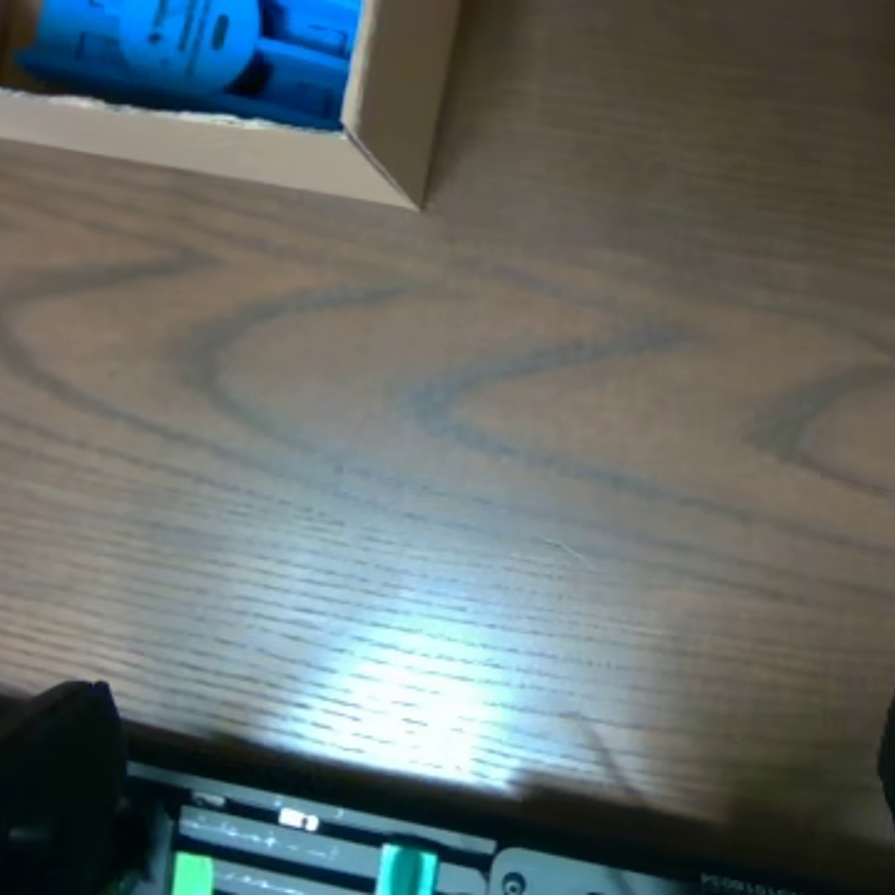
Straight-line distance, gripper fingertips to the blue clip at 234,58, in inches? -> Roughly 11.1 inches.
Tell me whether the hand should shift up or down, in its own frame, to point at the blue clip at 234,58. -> Up.
